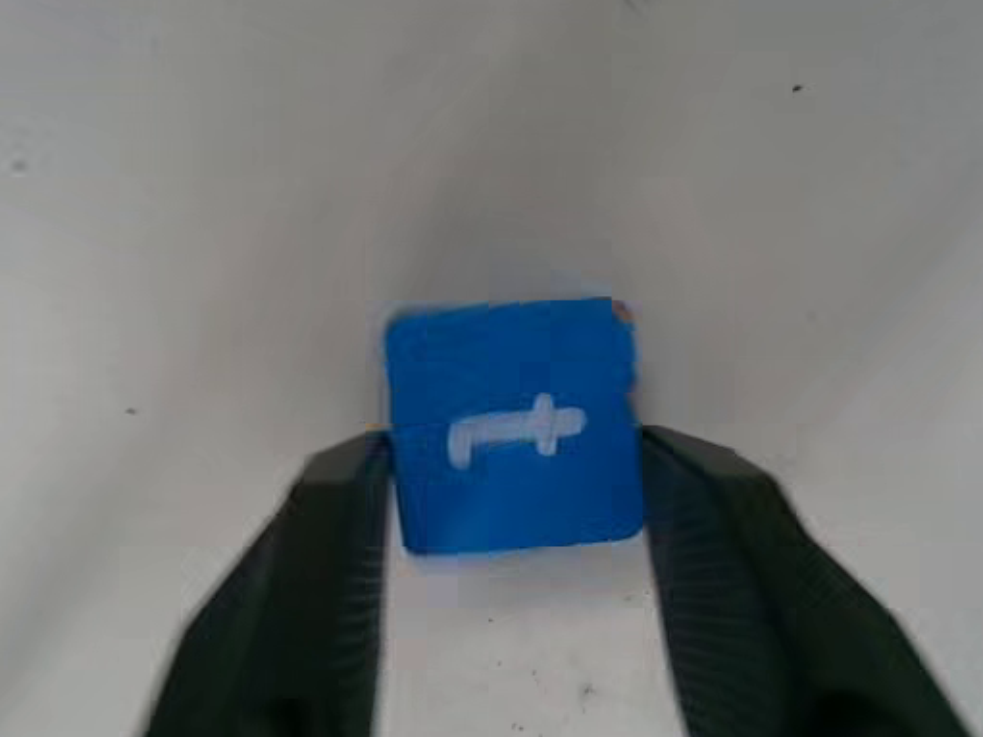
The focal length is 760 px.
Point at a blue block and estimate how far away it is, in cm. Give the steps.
Location: (516, 435)
Edges: (507, 306), (522, 546)
Span in the image = sqrt((522 - 507)**2 + (546 - 306)**2) = 240 px
Physical span ~ 3.0 cm
Distance from the camera = focal length * physical span / span in the image = 760 * 3.0 / 240 = 9.5 cm
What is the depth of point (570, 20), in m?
0.104
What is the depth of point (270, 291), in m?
0.107
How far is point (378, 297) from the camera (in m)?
0.108
